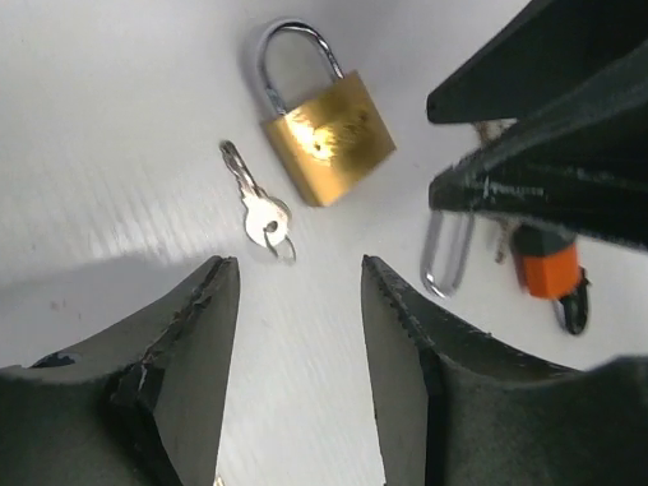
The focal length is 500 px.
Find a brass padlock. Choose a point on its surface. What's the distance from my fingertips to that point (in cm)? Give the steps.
Where the fingertips would meet: at (298, 267), depth ≈ 14.9 cm
Brass padlock: at (329, 140), depth ≈ 19.7 cm
Ahead = object depth - fingertip depth = 19.7 - 14.9 = 4.8 cm
Right of the fingertips ≈ 1.2 cm
Down from the fingertips ≈ -4.4 cm
Straight-line distance = sqrt(ahead^2 + right^2 + down^2) = sqrt(4.8^2 + 1.2^2 + (-4.4)^2) = 6.6 cm
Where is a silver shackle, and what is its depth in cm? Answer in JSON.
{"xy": [281, 26], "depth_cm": 20.1}
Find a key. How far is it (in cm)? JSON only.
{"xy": [267, 213], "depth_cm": 19.7}
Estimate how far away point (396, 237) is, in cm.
23.6
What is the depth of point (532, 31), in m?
0.175
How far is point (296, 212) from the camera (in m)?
0.205
